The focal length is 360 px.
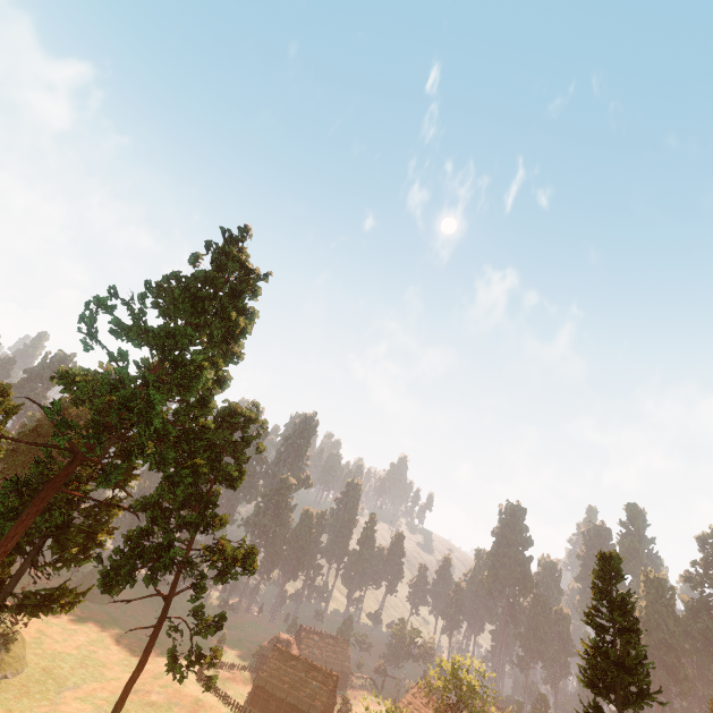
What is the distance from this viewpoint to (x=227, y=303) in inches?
1243

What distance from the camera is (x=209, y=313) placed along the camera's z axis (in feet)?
102

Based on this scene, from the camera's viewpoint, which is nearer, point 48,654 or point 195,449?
point 195,449

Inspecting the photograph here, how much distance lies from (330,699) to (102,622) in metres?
42.2

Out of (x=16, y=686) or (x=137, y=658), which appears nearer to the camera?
(x=16, y=686)

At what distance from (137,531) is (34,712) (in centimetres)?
3245

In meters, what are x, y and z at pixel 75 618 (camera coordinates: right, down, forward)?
(-47.95, 44.50, 61.64)

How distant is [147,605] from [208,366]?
8401cm

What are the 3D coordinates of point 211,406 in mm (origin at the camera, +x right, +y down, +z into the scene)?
(-11634, 3941, 28945)

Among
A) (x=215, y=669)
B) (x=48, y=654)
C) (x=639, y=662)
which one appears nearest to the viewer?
(x=639, y=662)

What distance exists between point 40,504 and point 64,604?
12620 millimetres

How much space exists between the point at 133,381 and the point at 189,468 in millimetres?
7756

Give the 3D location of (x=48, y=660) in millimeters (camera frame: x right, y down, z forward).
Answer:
(-40378, 39653, 47327)

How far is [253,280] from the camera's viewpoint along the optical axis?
36.2 metres

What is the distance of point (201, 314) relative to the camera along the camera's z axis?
28667 millimetres

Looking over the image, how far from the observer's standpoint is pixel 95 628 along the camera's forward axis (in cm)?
6114

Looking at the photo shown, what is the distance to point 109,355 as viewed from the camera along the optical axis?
25740 millimetres

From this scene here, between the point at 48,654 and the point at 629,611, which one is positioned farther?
the point at 48,654

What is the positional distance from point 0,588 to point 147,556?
1599 cm

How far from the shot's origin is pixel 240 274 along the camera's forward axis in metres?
36.1

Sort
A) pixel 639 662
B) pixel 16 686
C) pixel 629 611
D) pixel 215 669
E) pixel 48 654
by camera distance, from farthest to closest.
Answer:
pixel 215 669 > pixel 48 654 > pixel 16 686 > pixel 629 611 > pixel 639 662

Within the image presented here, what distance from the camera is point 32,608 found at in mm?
26684

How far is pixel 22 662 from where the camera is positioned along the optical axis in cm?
4338
